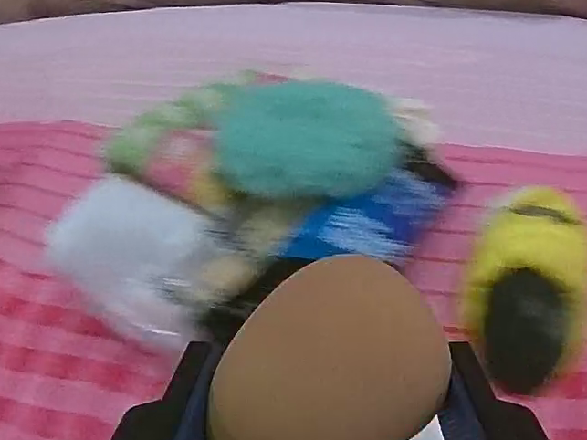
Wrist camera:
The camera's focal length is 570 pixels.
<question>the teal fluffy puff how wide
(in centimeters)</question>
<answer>7.9 cm</answer>
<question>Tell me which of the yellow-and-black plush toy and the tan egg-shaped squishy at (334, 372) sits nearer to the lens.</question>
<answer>the tan egg-shaped squishy</answer>
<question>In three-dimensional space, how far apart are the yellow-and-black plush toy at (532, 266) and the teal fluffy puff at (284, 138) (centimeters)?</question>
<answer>11.2 cm</answer>
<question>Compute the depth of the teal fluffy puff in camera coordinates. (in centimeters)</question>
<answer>23.1 cm</answer>
